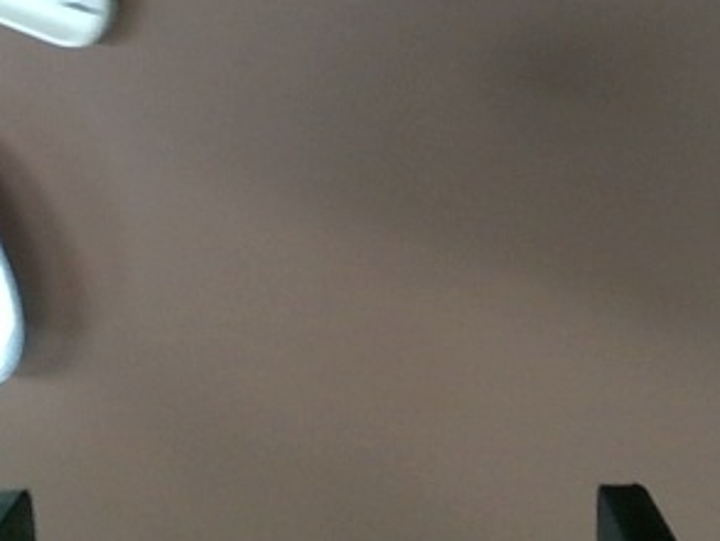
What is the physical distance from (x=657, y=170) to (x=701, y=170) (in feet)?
0.053

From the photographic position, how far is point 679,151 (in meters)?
0.337

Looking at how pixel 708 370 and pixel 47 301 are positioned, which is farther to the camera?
pixel 47 301

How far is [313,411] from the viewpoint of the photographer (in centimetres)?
53.0

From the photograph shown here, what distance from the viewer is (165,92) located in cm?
46.5

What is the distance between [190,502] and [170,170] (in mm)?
257

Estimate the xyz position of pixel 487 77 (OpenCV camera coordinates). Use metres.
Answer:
(0.050, -0.075, 0.364)

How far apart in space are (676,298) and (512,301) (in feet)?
0.239

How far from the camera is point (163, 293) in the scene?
55.0 cm

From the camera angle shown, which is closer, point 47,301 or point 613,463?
point 613,463

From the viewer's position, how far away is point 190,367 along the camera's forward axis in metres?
0.572

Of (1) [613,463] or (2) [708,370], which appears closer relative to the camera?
(2) [708,370]

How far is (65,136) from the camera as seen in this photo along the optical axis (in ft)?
1.730

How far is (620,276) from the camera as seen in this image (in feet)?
1.240

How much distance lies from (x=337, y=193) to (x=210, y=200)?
8.4 centimetres

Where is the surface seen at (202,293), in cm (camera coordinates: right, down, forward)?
(-8.6, 1.2, 53.0)

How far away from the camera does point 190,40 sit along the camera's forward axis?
0.439 meters

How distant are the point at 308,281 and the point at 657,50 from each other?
0.717 feet

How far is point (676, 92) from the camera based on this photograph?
0.326m

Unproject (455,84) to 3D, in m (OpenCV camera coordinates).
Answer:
(0.038, -0.074, 0.373)

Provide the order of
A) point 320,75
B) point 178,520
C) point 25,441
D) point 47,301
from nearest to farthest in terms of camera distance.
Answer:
1. point 320,75
2. point 47,301
3. point 178,520
4. point 25,441

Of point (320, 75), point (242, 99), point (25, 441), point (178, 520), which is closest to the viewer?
point (320, 75)

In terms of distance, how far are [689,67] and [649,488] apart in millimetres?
196
